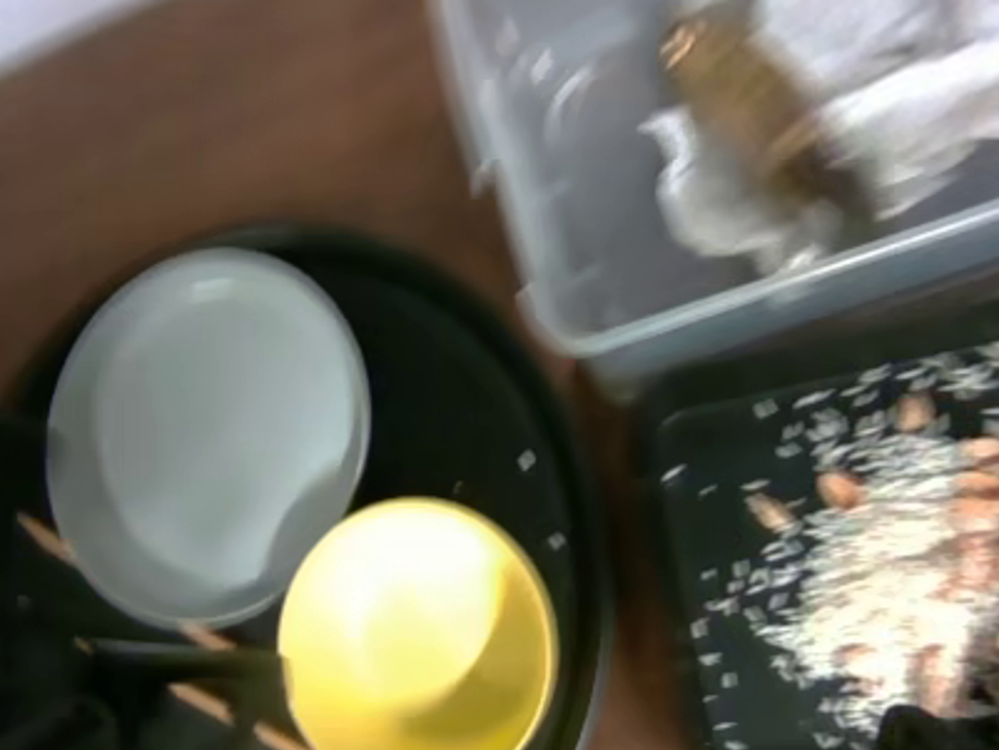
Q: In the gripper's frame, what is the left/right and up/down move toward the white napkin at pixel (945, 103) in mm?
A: About 186 millimeters to the right and 63 millimeters up.
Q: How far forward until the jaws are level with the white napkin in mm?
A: 289 millimeters forward.
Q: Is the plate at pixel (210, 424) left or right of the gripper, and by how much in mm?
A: Best guess: 149 millimeters to the left.
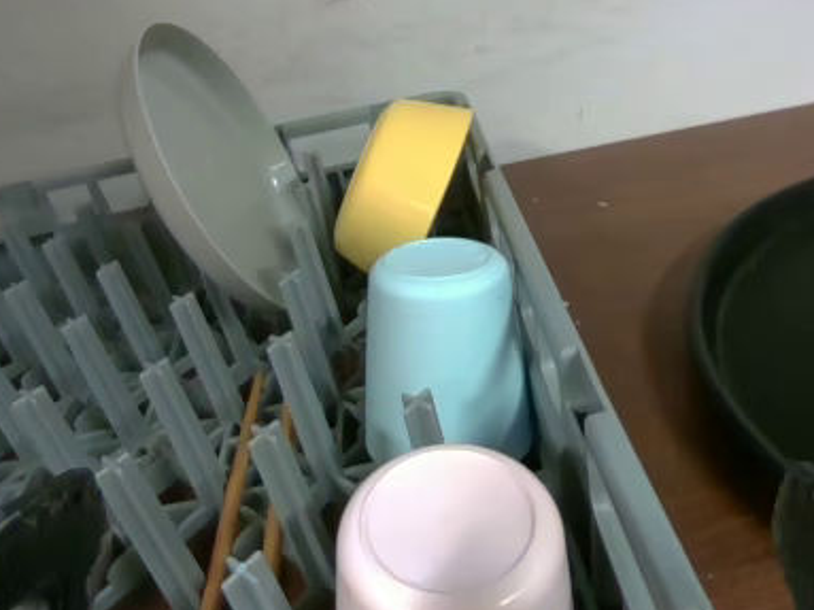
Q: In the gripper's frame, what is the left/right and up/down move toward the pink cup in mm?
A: About 2 millimeters to the right and 67 millimeters down.
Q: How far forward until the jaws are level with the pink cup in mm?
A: 51 millimeters forward.
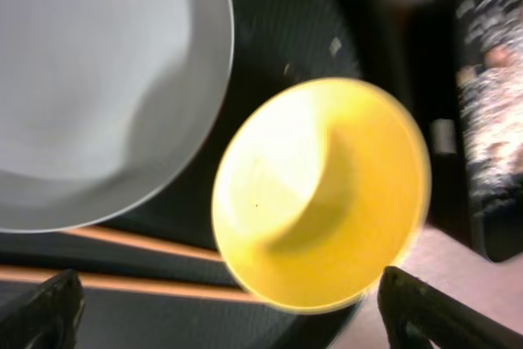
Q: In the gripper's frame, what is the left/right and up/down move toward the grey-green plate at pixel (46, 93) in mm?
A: About 92 millimeters to the left and 38 millimeters up.
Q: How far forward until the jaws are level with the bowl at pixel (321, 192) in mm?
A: 107 millimeters forward.
